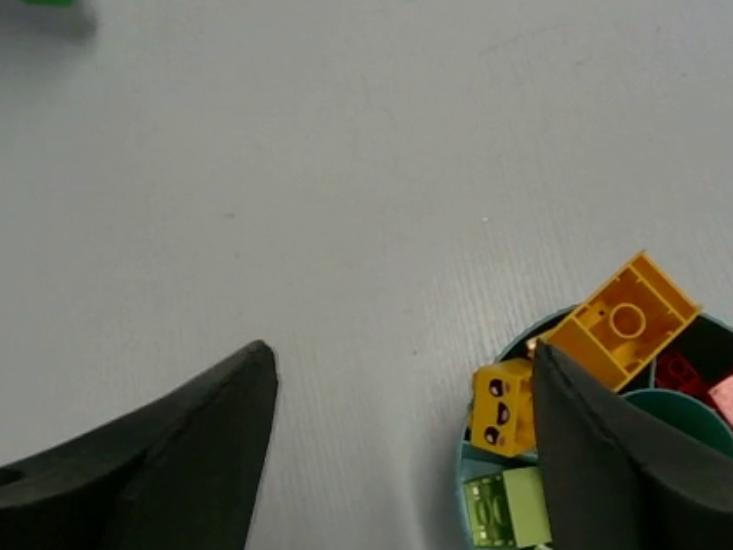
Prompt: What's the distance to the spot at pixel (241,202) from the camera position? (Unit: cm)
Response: 42.2

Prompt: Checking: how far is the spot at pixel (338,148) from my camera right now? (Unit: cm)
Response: 42.7

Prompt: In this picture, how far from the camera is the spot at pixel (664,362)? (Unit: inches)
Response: 12.5

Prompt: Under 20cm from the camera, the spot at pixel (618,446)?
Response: yes

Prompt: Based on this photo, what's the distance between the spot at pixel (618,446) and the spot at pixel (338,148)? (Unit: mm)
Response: 358

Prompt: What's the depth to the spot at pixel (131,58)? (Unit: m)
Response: 0.464

